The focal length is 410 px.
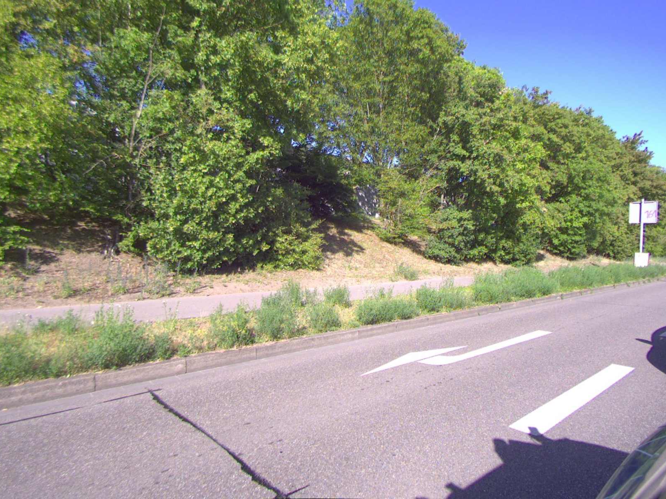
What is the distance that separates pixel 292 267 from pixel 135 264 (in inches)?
178

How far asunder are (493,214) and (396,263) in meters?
6.32

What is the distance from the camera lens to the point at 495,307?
1025 cm

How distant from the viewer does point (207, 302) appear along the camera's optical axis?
27.6 ft

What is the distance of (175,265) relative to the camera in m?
10.0

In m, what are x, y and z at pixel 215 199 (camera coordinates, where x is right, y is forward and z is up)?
(-2.82, 9.82, 1.15)

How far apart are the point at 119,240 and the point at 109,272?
115 cm

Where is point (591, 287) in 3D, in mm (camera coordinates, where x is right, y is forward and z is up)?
(9118, 15029, -1313)

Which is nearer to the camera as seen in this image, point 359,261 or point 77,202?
point 77,202

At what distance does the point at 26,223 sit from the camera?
33.1 ft

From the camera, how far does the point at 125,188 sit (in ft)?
34.5

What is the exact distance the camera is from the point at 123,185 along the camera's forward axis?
36.8 ft

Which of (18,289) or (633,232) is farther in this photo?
(633,232)

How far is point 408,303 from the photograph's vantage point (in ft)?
26.6

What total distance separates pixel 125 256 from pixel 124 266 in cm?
46

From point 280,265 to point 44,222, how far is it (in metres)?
6.35

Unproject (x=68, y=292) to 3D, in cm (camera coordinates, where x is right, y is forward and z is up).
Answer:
(-517, 787, -82)

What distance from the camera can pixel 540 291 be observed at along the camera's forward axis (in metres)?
12.4

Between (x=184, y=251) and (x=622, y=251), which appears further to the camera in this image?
(x=622, y=251)

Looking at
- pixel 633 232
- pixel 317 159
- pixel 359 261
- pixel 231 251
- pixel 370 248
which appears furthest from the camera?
pixel 633 232

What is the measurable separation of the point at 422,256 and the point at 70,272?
13437 mm

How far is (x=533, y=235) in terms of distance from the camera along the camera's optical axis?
2184 centimetres

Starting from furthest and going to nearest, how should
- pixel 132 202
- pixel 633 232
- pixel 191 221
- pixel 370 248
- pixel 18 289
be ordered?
pixel 633 232, pixel 370 248, pixel 132 202, pixel 191 221, pixel 18 289
